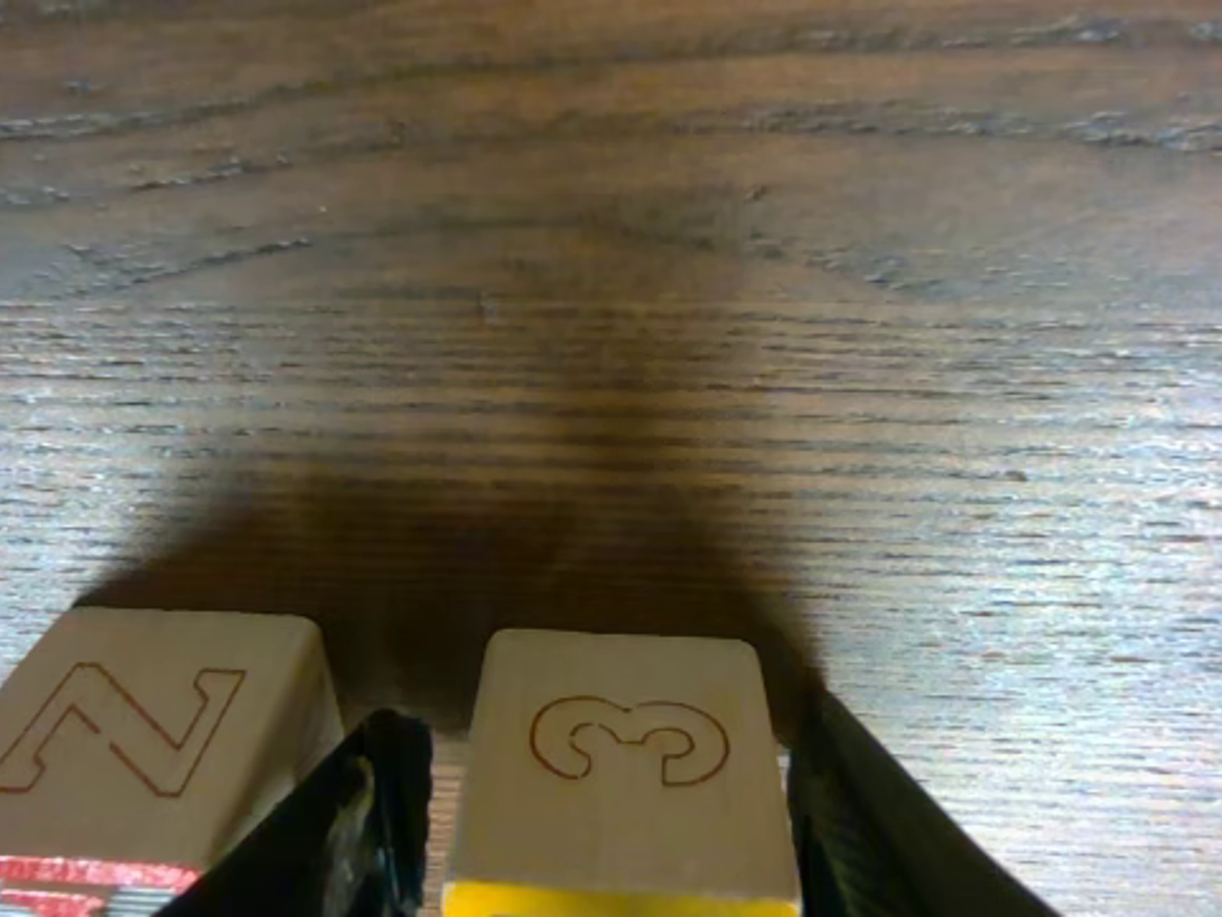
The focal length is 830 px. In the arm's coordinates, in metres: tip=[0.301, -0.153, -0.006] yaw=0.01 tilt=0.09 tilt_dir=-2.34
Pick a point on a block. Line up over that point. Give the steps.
Block: pixel (619, 798)
Where the gripper would land: (574, 723)
Error right in the picture ≈ 0.005 m
Error up in the picture ≈ 0.015 m, ignoring height (the point only appears below the landing spot because of the viewpoint)
Picture right, in the arm's axes = (cos(yaw), sin(yaw)) = (cos(0.01), sin(0.01)) = (1.000, 0.010)
Picture up, in the arm's axes = (-sin(yaw), cos(yaw)) = (-0.010, 1.000)
Move = error right × picture right + error up × picture up = 0.005 × (1.000, 0.010) + 0.015 × (-0.010, 1.000) = (0.005, 0.015) m
Target = tip + move = (0.301, -0.153) + (0.005, 0.015) = (0.306, -0.138) m
Length of the move = √(0.005² + 0.015²) = 0.016 m
Lined up to begin with (within 0.02 m)? 0.016 < 0.02, so yes
